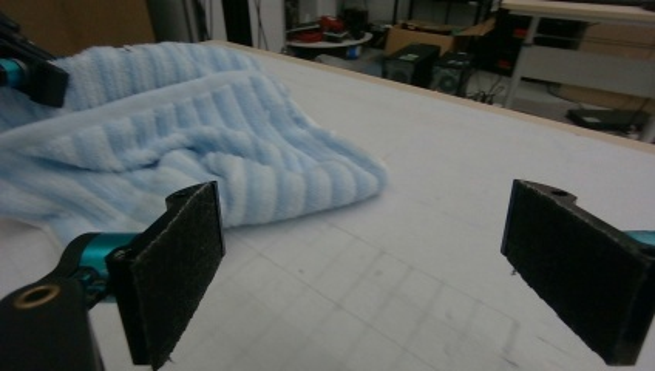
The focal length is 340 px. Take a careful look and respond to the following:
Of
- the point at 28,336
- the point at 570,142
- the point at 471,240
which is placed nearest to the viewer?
the point at 28,336

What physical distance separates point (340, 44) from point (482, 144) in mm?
2564

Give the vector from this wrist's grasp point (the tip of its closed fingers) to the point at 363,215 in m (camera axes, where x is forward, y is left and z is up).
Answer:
(0.121, -0.017, -0.015)

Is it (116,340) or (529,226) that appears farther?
(116,340)

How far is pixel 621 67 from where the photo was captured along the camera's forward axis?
141.9cm

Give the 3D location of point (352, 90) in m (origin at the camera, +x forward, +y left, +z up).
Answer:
(0.433, -0.033, 0.122)

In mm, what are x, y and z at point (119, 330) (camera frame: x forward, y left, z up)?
(162, 101, -70)

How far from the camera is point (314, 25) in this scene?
2.712m

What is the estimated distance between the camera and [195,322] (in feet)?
0.544

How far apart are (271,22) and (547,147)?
2219 mm

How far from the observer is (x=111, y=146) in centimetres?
24.6

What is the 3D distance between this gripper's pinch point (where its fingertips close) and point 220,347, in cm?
10.1

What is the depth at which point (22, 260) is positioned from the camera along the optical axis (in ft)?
0.645

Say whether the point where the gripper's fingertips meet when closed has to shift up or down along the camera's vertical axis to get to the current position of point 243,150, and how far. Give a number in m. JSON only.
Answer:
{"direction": "up", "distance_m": 0.034}

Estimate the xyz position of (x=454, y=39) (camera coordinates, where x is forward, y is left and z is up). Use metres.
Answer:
(2.223, -0.850, 0.969)

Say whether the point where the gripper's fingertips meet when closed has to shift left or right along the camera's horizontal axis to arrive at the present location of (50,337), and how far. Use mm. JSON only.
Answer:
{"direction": "left", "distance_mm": 47}

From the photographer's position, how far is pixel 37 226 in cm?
21.9

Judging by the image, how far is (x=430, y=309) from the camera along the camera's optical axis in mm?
174

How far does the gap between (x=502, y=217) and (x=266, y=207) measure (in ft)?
0.534

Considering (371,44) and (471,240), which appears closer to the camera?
(471,240)

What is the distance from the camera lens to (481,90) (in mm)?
2087

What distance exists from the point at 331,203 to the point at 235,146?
0.094m

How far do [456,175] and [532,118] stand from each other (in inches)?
7.69

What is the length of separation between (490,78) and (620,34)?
0.667 meters

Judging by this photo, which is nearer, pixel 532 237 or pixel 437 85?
pixel 532 237

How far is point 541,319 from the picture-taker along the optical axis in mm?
169

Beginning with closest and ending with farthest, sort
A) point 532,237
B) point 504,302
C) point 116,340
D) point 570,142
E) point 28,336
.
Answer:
point 28,336
point 532,237
point 116,340
point 504,302
point 570,142
